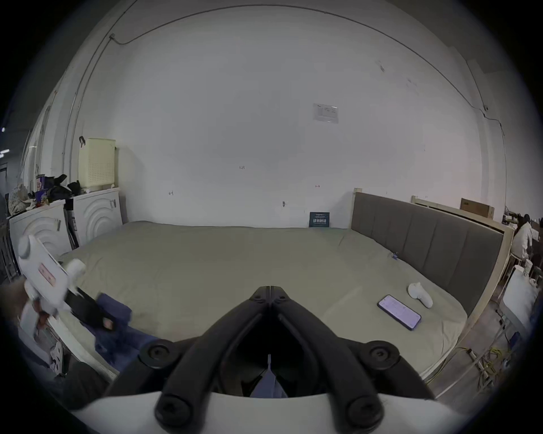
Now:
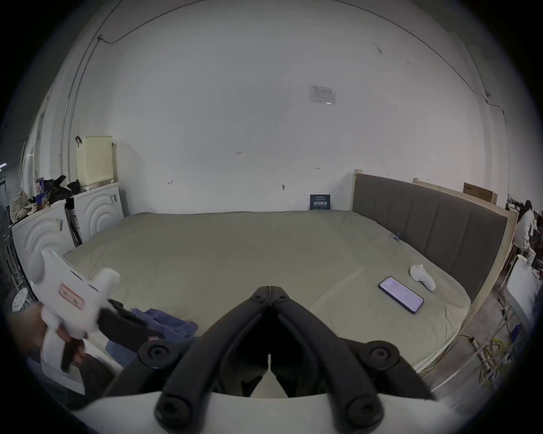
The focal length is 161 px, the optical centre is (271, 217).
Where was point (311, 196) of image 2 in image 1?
[311, 213]
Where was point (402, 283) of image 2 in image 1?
[400, 301]
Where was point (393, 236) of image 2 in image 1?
[392, 255]
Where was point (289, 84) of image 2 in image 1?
[294, 101]
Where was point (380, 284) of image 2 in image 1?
[379, 302]
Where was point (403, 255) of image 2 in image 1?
[400, 274]
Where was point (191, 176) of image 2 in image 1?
[193, 187]
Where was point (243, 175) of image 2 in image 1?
[244, 190]
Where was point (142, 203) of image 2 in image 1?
[142, 211]
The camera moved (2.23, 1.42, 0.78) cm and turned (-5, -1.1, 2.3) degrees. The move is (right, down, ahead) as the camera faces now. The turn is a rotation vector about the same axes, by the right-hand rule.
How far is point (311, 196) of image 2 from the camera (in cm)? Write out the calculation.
Match in image 1: (311, 213)
Lens distortion: small
Without the rotation = (311, 213) rotated by (5, 1.1, -2.3) degrees = (314, 197)
Parallax in x = 314 - 311 = 3 px, too small to triangulate
Depth: about 128.3 cm
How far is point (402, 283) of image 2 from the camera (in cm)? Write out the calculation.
Match in image 1: (400, 301)
Lens distortion: too large to triangulate
Depth: about 39.8 cm
